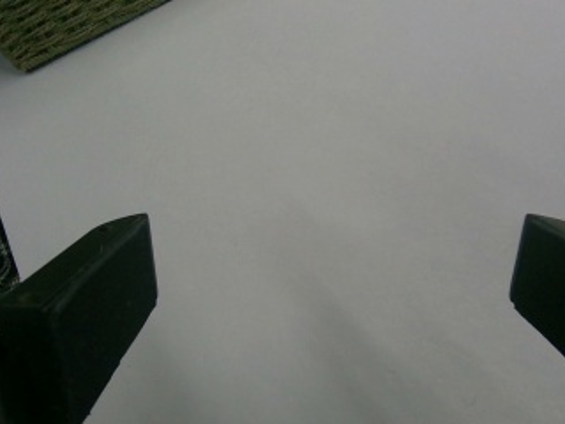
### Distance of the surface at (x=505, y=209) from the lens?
19.4 cm

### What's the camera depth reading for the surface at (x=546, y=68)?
23.9 cm

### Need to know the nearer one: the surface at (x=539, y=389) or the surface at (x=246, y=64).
the surface at (x=539, y=389)

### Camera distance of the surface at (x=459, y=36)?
27.0 cm

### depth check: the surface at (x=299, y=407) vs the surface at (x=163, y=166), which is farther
the surface at (x=163, y=166)

